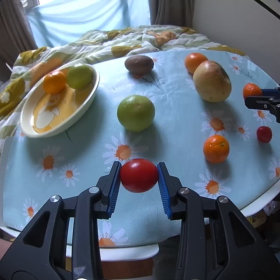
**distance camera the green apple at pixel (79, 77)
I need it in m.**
0.213 m

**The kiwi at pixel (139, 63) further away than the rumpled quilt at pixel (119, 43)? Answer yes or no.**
No

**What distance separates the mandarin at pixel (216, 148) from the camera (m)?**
0.141 m

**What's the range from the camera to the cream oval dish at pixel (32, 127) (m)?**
0.206 m

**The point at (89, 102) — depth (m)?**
0.196 m

